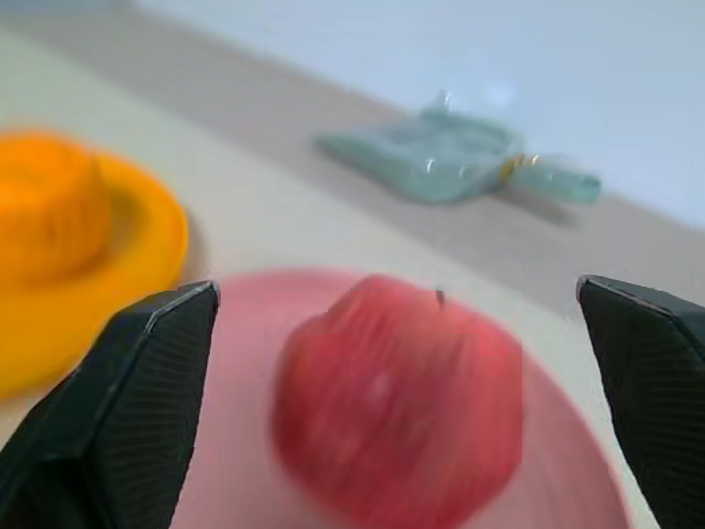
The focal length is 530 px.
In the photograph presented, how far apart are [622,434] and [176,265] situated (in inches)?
9.16

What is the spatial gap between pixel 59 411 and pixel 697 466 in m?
0.08

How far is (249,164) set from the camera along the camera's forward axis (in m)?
0.41

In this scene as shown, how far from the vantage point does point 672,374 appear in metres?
0.07

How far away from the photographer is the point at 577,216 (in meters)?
0.43

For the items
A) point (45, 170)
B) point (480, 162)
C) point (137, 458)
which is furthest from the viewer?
point (480, 162)

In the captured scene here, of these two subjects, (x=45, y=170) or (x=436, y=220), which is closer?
(x=45, y=170)

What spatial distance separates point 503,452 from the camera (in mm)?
181

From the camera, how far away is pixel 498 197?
0.43 m

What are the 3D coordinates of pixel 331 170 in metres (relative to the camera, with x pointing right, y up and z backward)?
(-0.017, 0.075, -0.425)

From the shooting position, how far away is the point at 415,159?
1.335ft

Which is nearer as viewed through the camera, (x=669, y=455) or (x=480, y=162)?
(x=669, y=455)

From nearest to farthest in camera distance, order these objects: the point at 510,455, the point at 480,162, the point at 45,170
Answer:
the point at 510,455 → the point at 45,170 → the point at 480,162

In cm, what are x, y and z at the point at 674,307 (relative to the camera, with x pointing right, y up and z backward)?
(4.6, -0.6, -7.7)

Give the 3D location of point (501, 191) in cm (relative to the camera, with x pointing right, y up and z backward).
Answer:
(12.2, 6.0, -44.0)

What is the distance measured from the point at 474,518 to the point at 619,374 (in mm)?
108

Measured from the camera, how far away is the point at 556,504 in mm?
179

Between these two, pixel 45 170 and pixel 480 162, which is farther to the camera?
pixel 480 162

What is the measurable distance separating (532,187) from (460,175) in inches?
3.26

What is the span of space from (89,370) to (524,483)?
0.16 meters

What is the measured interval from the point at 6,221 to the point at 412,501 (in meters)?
0.20

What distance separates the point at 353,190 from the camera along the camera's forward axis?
0.40 metres

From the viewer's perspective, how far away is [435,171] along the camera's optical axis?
39.6 cm
